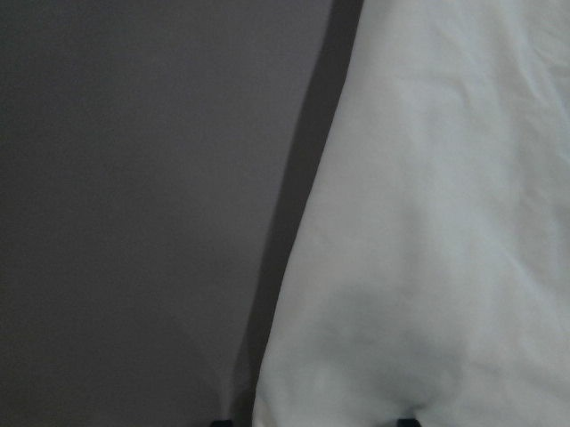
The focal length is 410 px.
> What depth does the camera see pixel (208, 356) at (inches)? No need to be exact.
Pixel (208, 356) sits about 6in away.
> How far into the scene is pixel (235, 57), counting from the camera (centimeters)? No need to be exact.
16cm from the camera.
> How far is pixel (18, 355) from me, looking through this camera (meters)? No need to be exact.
The depth is 0.14m.
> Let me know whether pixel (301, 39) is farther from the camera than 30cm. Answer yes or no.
no
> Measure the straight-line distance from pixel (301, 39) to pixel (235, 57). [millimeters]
28mm
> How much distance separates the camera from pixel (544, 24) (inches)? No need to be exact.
About 7in.
